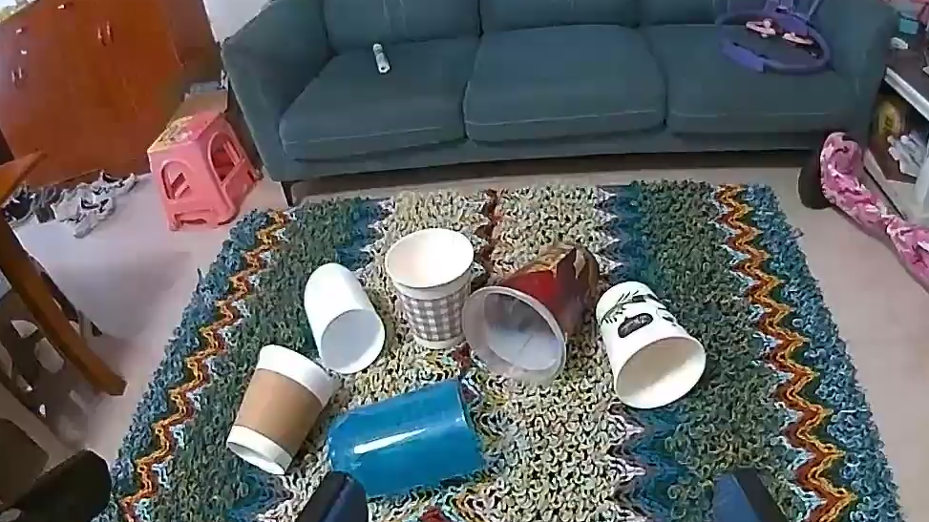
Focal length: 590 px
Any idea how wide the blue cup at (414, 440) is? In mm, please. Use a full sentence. Measured across, the blue cup at (414, 440) comes to 63 mm.
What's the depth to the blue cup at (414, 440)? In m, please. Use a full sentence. From where the picture was taken, the blue cup at (414, 440) is about 0.379 m away.
